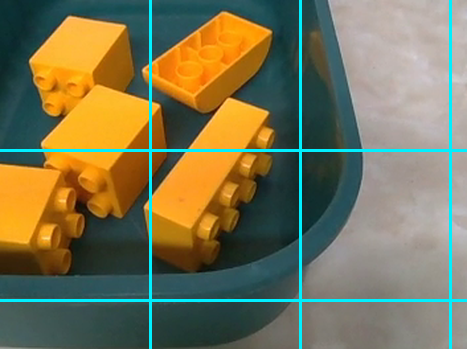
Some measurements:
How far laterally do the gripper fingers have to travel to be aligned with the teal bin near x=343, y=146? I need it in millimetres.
Right: 34 mm
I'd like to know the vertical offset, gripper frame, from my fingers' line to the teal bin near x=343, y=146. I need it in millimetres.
Up: 2 mm
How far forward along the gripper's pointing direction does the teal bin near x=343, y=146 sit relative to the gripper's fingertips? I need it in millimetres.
72 mm
